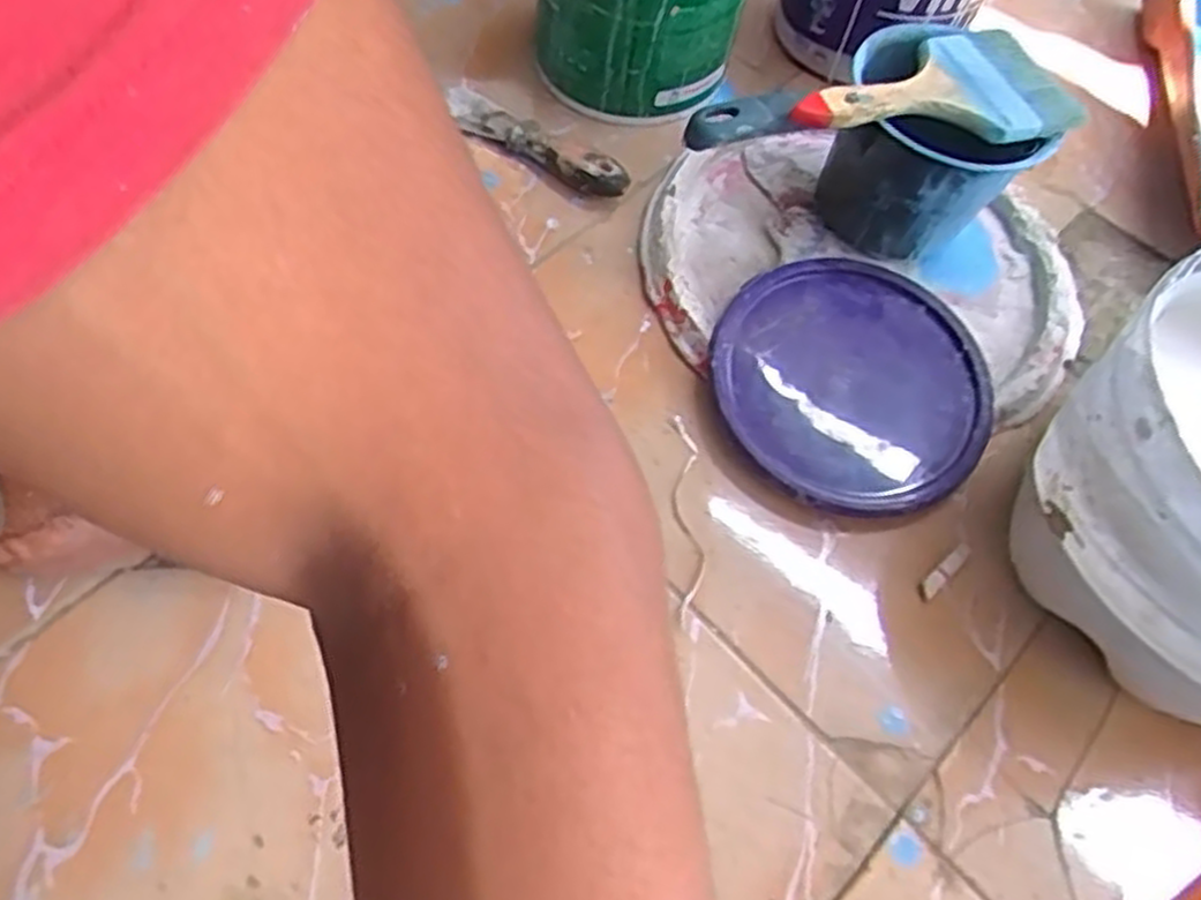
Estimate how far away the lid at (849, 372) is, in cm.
58.5
